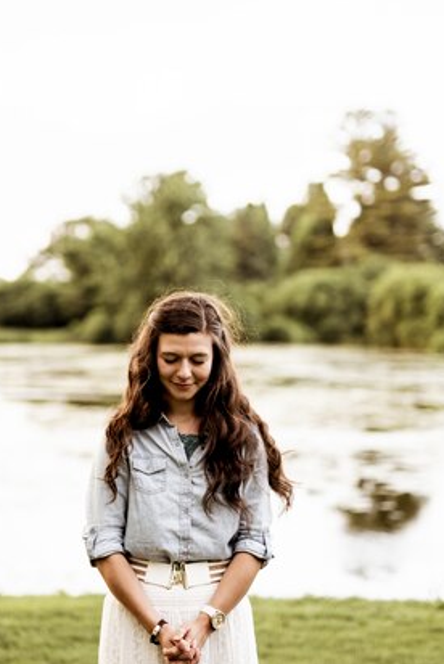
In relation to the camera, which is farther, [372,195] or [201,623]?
[372,195]

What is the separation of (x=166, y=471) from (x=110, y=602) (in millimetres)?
409

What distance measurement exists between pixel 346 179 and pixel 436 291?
18.8 meters

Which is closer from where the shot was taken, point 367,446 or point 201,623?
point 201,623

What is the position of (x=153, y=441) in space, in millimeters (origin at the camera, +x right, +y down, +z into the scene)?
(-195, 311, 2513)

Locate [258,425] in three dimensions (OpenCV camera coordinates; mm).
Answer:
(108, 280, 2658)

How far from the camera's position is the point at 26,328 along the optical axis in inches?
2486

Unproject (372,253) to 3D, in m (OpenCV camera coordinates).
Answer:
(9.51, -4.99, 56.24)

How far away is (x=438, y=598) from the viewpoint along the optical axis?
23.1 feet

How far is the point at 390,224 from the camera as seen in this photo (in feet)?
185

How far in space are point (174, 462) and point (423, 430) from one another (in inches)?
594

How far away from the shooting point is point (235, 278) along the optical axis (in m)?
61.0

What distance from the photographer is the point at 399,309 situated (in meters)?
43.2

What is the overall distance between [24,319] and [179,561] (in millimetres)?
62324

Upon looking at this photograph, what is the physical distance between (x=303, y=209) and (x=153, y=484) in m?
64.7

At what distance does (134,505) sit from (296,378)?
25656 mm

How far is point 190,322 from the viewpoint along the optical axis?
2.54 m

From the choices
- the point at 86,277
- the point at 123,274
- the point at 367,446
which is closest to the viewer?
the point at 367,446

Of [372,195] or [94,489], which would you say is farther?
[372,195]

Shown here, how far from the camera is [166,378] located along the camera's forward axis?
100 inches

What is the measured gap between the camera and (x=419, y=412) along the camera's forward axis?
64.1 ft

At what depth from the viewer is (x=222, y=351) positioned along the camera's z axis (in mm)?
2632

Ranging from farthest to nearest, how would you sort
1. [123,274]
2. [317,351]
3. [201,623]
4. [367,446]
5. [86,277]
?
[86,277]
[123,274]
[317,351]
[367,446]
[201,623]
